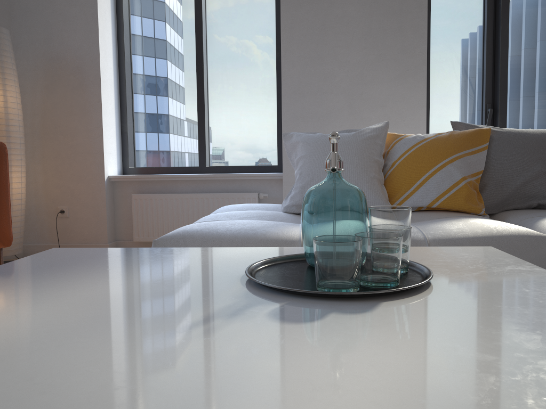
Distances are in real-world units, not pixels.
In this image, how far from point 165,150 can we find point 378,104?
1745 mm

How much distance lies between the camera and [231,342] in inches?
21.0

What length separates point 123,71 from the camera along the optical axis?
3.73m

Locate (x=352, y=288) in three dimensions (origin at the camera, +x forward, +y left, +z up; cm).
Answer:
(72, -12, -13)

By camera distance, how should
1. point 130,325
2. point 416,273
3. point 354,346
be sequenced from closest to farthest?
1. point 354,346
2. point 130,325
3. point 416,273

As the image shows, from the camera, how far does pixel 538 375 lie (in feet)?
1.44

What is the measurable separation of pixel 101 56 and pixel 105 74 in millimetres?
130

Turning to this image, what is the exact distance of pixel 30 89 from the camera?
3.44m

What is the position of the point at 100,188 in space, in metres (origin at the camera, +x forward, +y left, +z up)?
(3.46, 1.26, 0.12)

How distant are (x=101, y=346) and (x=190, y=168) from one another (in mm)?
3289

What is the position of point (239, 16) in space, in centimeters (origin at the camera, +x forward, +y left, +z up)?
(376, 26, 149)

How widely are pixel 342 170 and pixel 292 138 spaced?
5.05 ft

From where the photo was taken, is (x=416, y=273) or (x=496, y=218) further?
(x=496, y=218)

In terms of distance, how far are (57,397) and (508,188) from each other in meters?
2.12

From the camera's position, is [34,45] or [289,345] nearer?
[289,345]

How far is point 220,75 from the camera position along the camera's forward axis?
380 centimetres

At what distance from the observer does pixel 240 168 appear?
372 centimetres

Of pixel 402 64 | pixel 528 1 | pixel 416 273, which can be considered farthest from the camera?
pixel 528 1

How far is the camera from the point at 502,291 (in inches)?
28.9

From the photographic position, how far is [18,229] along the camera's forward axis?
3.09 meters

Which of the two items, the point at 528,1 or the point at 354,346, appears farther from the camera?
the point at 528,1

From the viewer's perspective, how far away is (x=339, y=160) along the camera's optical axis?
2.97 feet

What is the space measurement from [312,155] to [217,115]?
1.78 metres
